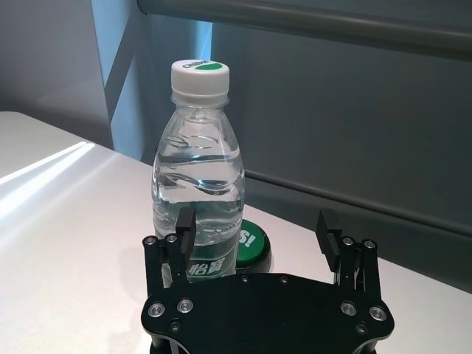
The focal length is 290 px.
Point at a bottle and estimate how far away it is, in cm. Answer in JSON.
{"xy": [198, 166], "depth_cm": 15.1}
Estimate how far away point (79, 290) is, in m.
0.276
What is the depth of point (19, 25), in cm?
51.1
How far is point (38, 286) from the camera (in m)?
0.275
